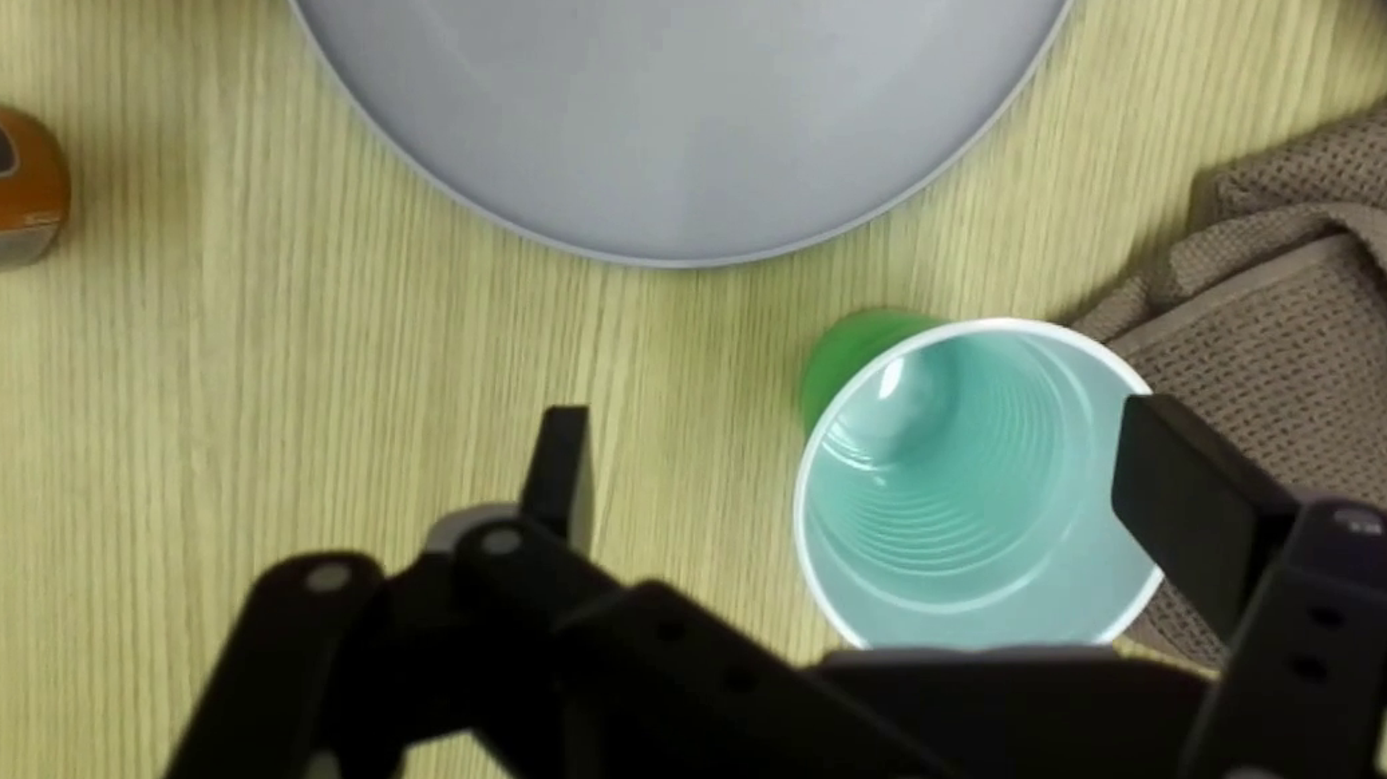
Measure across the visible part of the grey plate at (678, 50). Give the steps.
Actual size: about 23.2 cm
Edge pixels: (327, 62), (1035, 62)
Size in pixels = 1035 - 327 = 708 px
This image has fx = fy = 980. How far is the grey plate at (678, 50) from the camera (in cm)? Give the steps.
Distance = focal length * actual size / size in pixels = 980 * 23.2 / 708 = 32.1 cm
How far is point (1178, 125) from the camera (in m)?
0.332
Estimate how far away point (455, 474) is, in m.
0.353
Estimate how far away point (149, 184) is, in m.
0.334
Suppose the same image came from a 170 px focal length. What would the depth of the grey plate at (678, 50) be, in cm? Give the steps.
Distance = focal length * actual size / size in pixels = 170 * 23.2 / 708 = 5.6 cm
